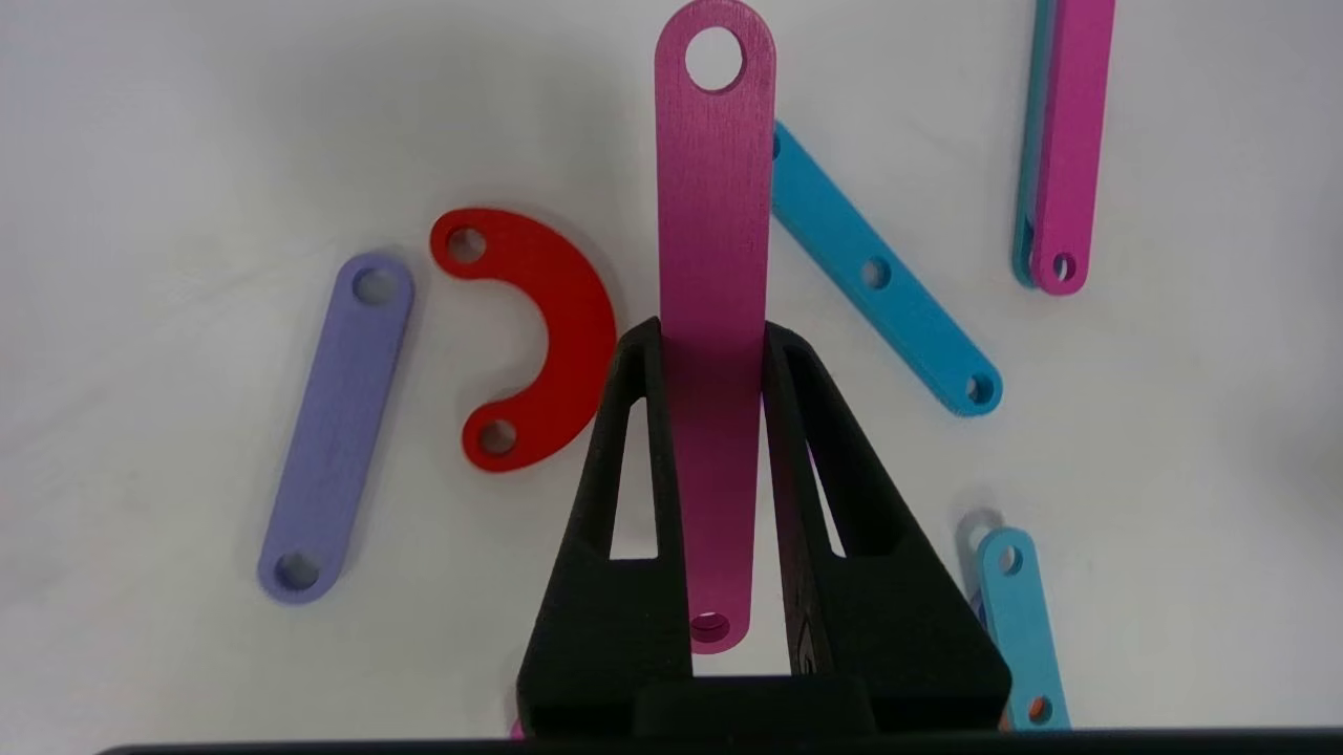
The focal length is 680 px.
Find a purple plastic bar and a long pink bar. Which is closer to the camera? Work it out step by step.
Purple plastic bar: pixel (352, 370), depth ~ 16.7 cm
Long pink bar: pixel (716, 124), depth ~ 10.4 cm
Comparison: 10.4 < 16.7
Closer: long pink bar
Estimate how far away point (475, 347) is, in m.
0.181
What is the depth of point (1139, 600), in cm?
23.6
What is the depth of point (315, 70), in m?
0.173
